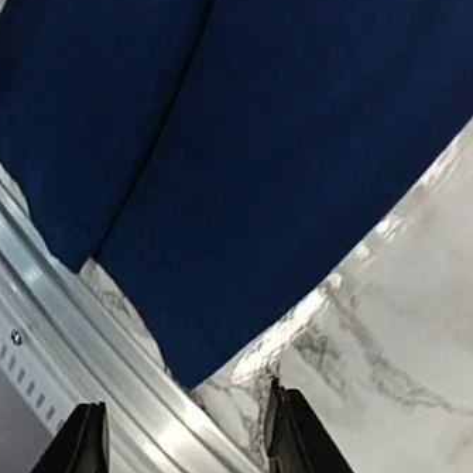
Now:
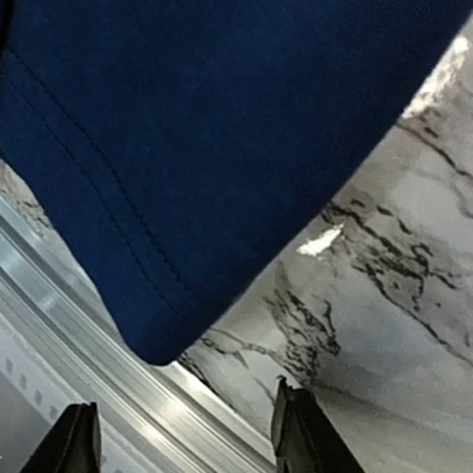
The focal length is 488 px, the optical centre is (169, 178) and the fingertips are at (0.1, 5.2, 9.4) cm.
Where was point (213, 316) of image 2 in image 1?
[228, 357]
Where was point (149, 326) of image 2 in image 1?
[190, 357]
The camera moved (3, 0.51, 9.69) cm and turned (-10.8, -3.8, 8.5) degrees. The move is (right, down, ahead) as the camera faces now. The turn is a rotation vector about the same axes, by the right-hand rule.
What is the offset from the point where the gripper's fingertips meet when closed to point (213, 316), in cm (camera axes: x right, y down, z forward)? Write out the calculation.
In image 1: (228, 357)
Lens distortion: too large to triangulate
Estimated depth ≈ 9.1 cm
Right of the camera = (x - centre x) × depth / focal length = (213 - 169) × 9.1 / 488 = 0.8 cm
Down from the camera = (y - centre y) × depth / focal length = (316 - 178) × 9.1 / 488 = 2.6 cm
Offset = (right, down, depth) - fingertips = (0.8, 2.6, 9.1) - (0.1, 5.2, 9.4) = (0.7, -2.6, -0.3) cm
Would closing now pinch that exact spot? no
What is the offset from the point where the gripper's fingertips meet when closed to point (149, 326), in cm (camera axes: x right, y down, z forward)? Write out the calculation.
In image 1: (190, 357)
Lens distortion: small
Corrected for the turn = (190, 357) rotated by (10.8, 3.8, -8.5) degrees = (239, 252)
Disparity in x = 239 - 149 = 90 px
Pixels from centre = 239 - 169 = 70 px
Depth = (focal length × move right - pixels from centre × move ahead) / disparity = (488 × 3 - 70 × 9.69) / 90 = (1464 - 678.3) / 90 = 785.7 / 90 = 8.7 cm
Right of the camera = (x - centre x) × depth / focal length = (149 - 169) × 8.7 / 488 = -0.4 cm
Down from the camera = (y - centre y) × depth / focal length = (326 - 178) × 8.7 / 488 = 2.6 cm
Offset = (right, down, depth) - fingertips = (-0.4, 2.6, 8.7) - (0.1, 5.2, 9.4) = (-0.5, -2.6, -0.7) cm
Would closing now pinch that exact spot? no
